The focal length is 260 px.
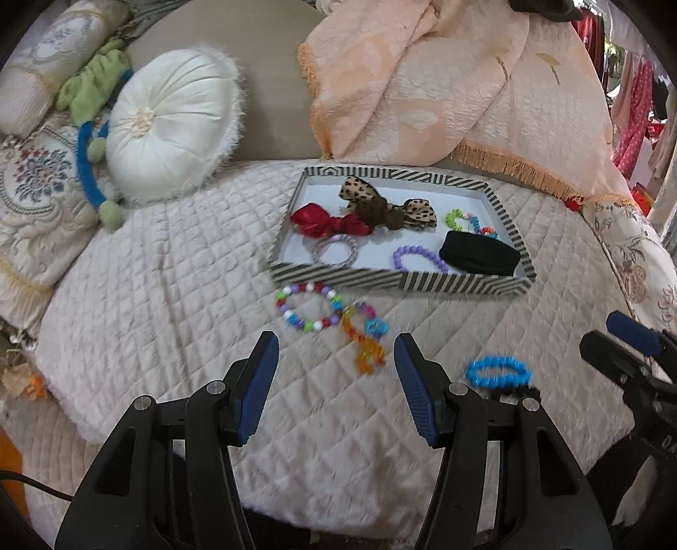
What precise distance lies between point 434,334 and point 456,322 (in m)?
0.032

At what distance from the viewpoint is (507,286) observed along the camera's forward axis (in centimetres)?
26.5

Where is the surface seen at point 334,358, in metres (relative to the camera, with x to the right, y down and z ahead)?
(-0.001, 0.077, 0.241)

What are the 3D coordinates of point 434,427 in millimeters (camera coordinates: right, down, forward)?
(29, 44, 63)

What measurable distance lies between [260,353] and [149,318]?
0.273 meters

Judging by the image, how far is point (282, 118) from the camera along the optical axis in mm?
505

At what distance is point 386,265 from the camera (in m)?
0.316

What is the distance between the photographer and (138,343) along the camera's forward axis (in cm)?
24.8

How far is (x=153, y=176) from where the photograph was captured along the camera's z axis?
1.335 ft

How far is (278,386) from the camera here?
0.732 feet

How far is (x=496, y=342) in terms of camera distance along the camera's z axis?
0.790 feet

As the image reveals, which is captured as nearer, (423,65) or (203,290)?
(203,290)

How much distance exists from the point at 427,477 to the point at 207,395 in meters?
0.201

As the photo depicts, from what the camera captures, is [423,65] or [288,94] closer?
[423,65]

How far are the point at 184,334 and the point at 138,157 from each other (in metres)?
0.416

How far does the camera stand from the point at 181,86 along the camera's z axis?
34.7cm

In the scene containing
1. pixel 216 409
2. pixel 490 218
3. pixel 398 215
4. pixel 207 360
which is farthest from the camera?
pixel 490 218

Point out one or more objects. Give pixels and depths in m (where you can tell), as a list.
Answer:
- round white cushion (169,126): 0.374 m
- multicolour bead bracelet (306,306)
- purple bracelet (418,258)
- red bow (326,222): 0.331 m
- peach fringed throw (444,85): 0.368 m
- striped tray (397,279): 0.274 m
